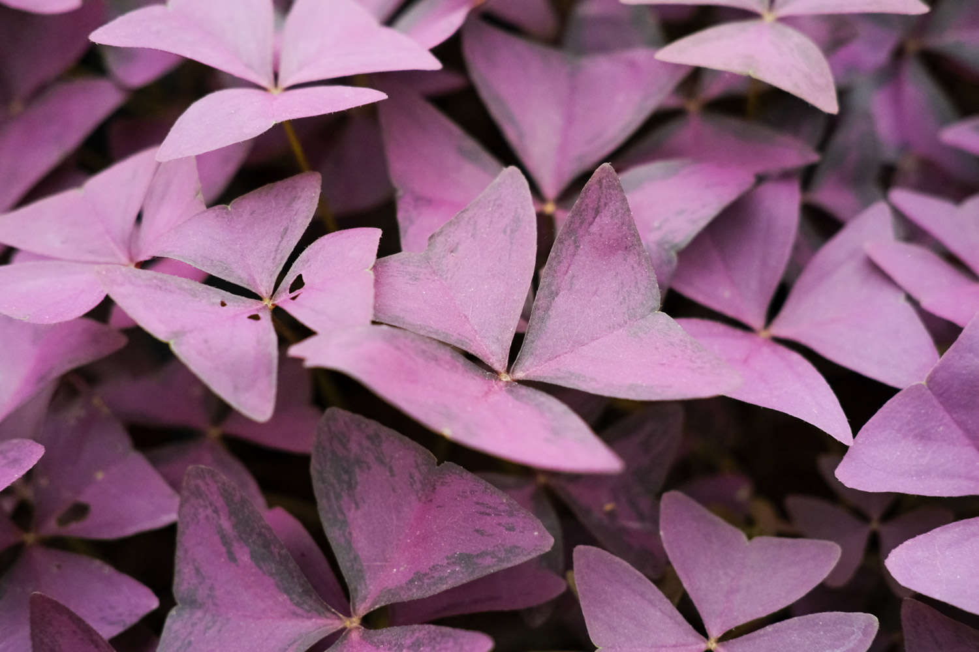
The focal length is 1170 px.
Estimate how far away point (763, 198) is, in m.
0.221
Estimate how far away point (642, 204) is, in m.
0.207
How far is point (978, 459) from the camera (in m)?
0.181
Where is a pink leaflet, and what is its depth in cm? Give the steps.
Position in the image: (462, 399)
Endpoints: (312, 337), (621, 466)
Apparent size = sqrt((621 - 312)^2 + (466 - 337)^2) = 335 px
Physical size: about 4.3 cm
Distance from the camera = focal length * physical size / apparent size = 1170 * 4.3 / 335 = 15.0 cm
